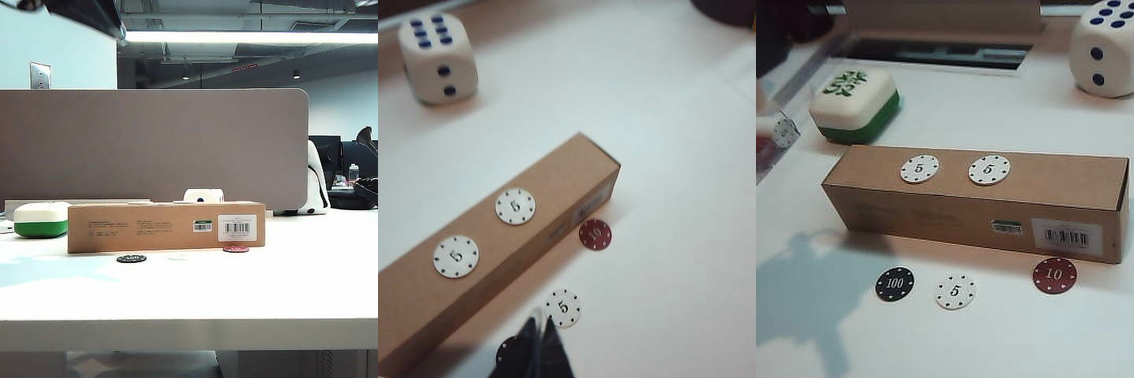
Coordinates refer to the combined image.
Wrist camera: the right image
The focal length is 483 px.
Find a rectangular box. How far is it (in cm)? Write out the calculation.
Position in the image: (978, 200)
Opposite edges: (973, 245), (977, 151)
Span in pixels = √((977 - 973)² + (245 - 151)²) = 94 px
Actual span ≈ 9.0 cm
Depth = focal length × actual span / span in pixels = 483 × 9.0 / 94 = 46.2 cm
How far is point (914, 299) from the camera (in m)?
0.451
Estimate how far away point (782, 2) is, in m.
0.849
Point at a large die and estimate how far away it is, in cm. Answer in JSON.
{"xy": [1116, 46], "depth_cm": 52.1}
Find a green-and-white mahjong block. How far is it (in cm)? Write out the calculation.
Position in the image: (855, 99)
Opposite edges: (823, 135), (887, 71)
Span in pixels = √((887 - 823)² + (135 - 71)²) = 91 px
Actual span ≈ 11.8 cm
Depth = focal length × actual span / span in pixels = 483 × 11.8 / 91 = 62.6 cm
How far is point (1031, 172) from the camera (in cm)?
42.6
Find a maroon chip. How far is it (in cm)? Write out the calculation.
Position in the image: (1054, 276)
Opposite edges: (1033, 275), (1076, 275)
Span in pixels = 1076 - 1033 = 43 px
Actual span ≈ 3.8 cm
Depth = focal length × actual span / span in pixels = 483 × 3.8 / 43 = 42.7 cm
